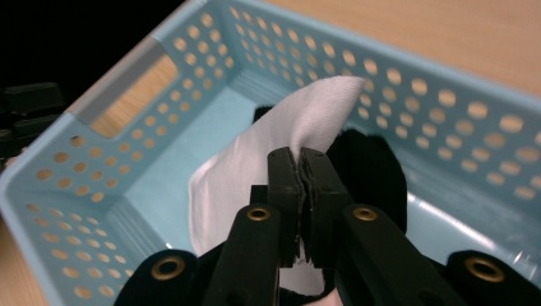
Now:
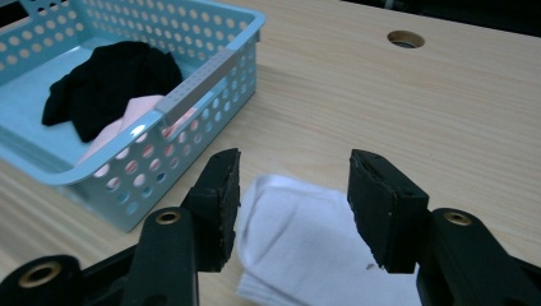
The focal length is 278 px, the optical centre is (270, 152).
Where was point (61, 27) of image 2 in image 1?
[211, 71]
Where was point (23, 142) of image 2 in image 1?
hidden
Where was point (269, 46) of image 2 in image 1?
out of view
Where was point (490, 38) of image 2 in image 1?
out of view
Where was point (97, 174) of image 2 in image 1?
out of view
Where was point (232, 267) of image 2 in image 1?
out of view
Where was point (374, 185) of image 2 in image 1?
on the gripper
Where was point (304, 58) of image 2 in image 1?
out of view
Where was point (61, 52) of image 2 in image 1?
[210, 102]
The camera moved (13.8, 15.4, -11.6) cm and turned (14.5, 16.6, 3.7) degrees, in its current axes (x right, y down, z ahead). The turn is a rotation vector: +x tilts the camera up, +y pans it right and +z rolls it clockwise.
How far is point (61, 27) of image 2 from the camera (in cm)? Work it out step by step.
Match in image 1: (211, 71)
Lens distortion: small
Corrected for the turn = (211, 71) rotated by (-14.5, -16.6, -3.7) degrees = (119, 146)
Shift in y = 146 - 27 = 119 px
Pixels from centre = 146 - 152 = -6 px
Depth = (focal length × move down - pixels from centre × move ahead) / shift = (278 × 15.4 - (-6) × (-11.6)) / 119 = (4281.2 - 69.6) / 119 = 4211.6 / 119 = 35.4 cm
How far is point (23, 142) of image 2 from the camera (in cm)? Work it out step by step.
Match in image 1: hidden, so can't triangulate
Depth ≈ 26.4 cm
